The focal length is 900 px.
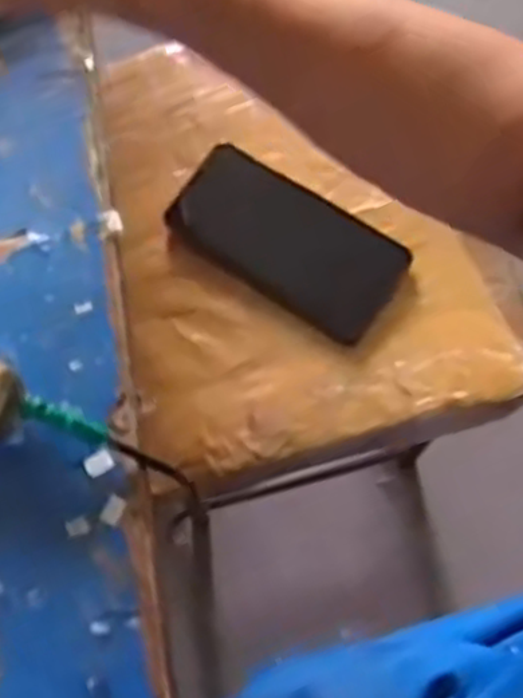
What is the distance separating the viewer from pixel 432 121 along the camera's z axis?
0.343 m

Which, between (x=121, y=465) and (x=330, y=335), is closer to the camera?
(x=121, y=465)

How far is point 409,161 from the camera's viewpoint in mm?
362

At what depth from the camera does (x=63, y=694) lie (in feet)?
1.214

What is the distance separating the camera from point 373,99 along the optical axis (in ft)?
1.140

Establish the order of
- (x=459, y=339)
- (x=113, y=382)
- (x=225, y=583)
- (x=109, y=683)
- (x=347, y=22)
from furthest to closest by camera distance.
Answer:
(x=225, y=583) → (x=459, y=339) → (x=113, y=382) → (x=109, y=683) → (x=347, y=22)

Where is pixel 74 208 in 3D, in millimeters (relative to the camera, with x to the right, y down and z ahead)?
(-92, -69, 438)

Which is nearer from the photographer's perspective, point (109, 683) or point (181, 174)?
point (109, 683)

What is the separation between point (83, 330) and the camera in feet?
1.371

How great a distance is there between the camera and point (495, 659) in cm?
44.6

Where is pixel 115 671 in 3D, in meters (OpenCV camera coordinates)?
(-0.062, 0.136, 0.375)

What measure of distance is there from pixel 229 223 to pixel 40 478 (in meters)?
0.314

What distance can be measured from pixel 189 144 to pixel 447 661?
1.376 feet

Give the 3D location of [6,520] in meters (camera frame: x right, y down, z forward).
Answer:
(-0.113, 0.076, 0.391)

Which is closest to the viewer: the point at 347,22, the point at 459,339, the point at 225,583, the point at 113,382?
the point at 347,22

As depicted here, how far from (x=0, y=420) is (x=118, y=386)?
0.196ft

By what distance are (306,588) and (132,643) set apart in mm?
721

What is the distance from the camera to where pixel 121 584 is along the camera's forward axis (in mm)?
385

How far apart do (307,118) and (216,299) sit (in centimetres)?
29.8

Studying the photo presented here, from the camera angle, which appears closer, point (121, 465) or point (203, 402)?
point (121, 465)

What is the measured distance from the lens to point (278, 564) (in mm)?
1077

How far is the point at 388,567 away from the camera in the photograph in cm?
107.7

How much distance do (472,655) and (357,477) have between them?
2.089 feet
